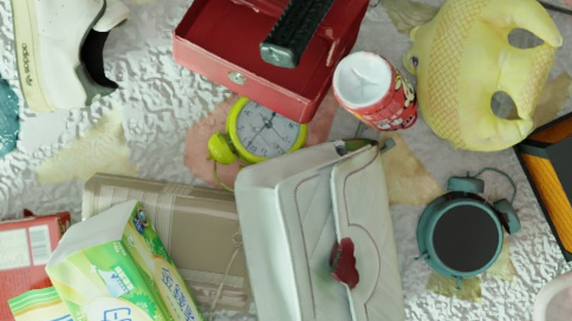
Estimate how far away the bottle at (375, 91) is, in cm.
104.5
